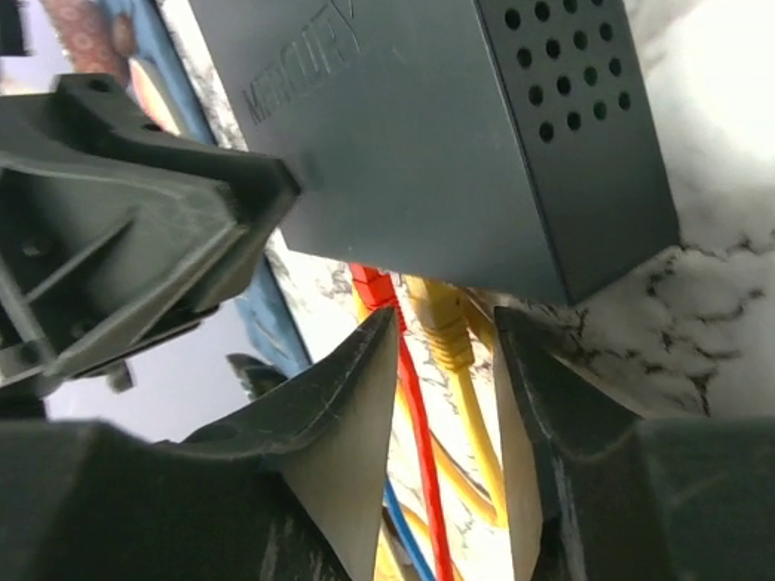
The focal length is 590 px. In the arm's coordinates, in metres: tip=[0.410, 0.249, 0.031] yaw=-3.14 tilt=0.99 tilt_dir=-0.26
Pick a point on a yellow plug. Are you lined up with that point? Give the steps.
Yellow plug: at (440, 336)
Spot straight below the gripper: (444, 319)
Error right in the picture ≈ 0.001 m
Error up in the picture ≈ -0.003 m
Picture right, in the arm's axes = (cos(yaw), sin(yaw)) = (cos(-3.14), sin(-3.14)) = (-1.000, -0.002)
Picture up, in the arm's axes = (-sin(yaw), cos(yaw)) = (0.002, -1.000)
Move = error right * picture right + error up * picture up = 0.001 * (-1.000, -0.002) + (-0.003) * (0.002, -1.000) = (-0.001, 0.003) m
Goal = tip + move = (0.410, 0.249) + (-0.001, 0.003) = (0.409, 0.252) m
Distance to move = sqrt((-0.001)^2 + 0.003^2) = 0.003 m
Lined up (within 0.02 m)? 0.003 < 0.02, so yes
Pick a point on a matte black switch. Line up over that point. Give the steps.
Matte black switch: at (406, 76)
Spot straight below the gripper: (444, 319)
Error right in the picture ≈ 0.012 m, after correcting for the viewing angle (in raw pixels, the point is left of the landing spot)
Error up in the picture ≈ 0.071 m
Picture right, in the arm's axes = (cos(yaw), sin(yaw)) = (cos(-3.14), sin(-3.14)) = (-1.000, -0.002)
Picture up, in the arm's axes = (-sin(yaw), cos(yaw)) = (0.002, -1.000)
Move = error right * picture right + error up * picture up = 0.012 * (-1.000, -0.002) + 0.071 * (0.002, -1.000) = (-0.012, -0.071) m
Goal = tip + move = (0.410, 0.249) + (-0.012, -0.071) = (0.398, 0.178) m
Distance to move = sqrt((-0.012)^2 + (-0.071)^2) = 0.072 m
Already lined up (within 0.02 m)? 0.072 >= 0.02, so no
